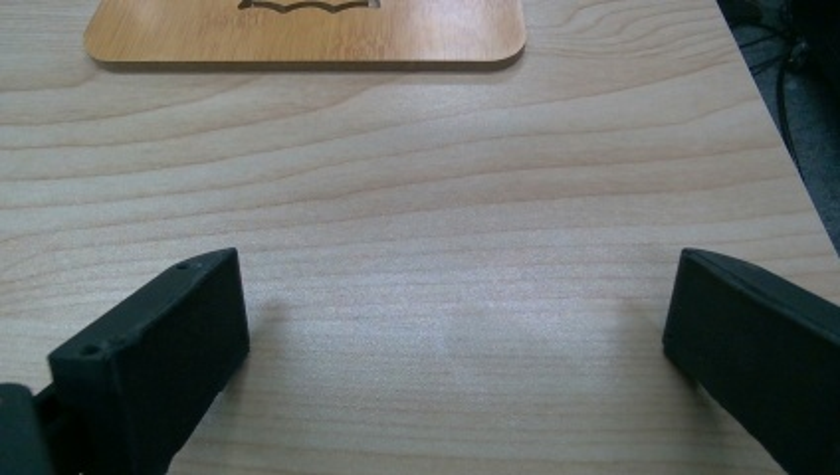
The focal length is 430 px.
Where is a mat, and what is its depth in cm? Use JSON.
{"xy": [308, 34], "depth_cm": 13.6}
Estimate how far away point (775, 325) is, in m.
0.062
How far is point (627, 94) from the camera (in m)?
0.129
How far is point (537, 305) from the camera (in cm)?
10.0
